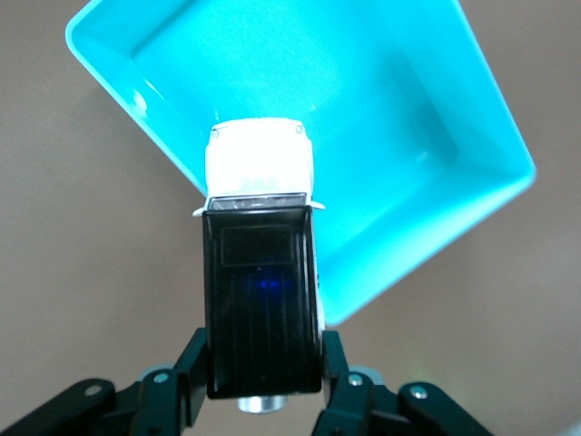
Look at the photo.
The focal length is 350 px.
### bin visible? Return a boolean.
True

